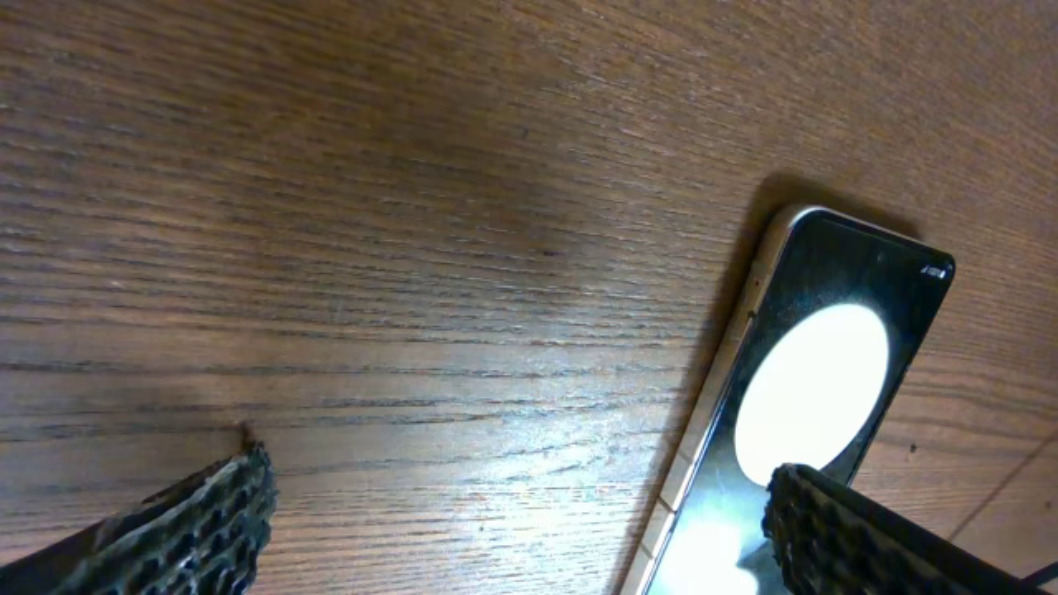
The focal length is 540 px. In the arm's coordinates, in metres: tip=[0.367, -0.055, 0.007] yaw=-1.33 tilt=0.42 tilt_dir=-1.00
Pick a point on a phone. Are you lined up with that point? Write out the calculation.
Phone: at (847, 283)
Spot straight below the gripper: (485, 428)
Gap right in the picture ≈ 0.092 m
Gap up in the picture ≈ 0.024 m
Picture right, in the arm's axes = (cos(yaw), sin(yaw)) = (cos(-1.33), sin(-1.33)) = (0.238, -0.971)
Picture up, in the arm's axes = (-sin(yaw), cos(yaw)) = (0.971, 0.238)
Move = gap right * picture right + gap up * picture up = 0.092 * (0.238, -0.971) + 0.024 * (0.971, 0.238) = (0.045, -0.084) m
New position = tip + move = (0.367, -0.055) + (0.045, -0.084) = (0.412, -0.139) m
Distance to move = sqrt(0.045^2 + (-0.084)^2) = 0.095 m
Lined up (within 0.02 m)? 0.095 >= 0.02, so no
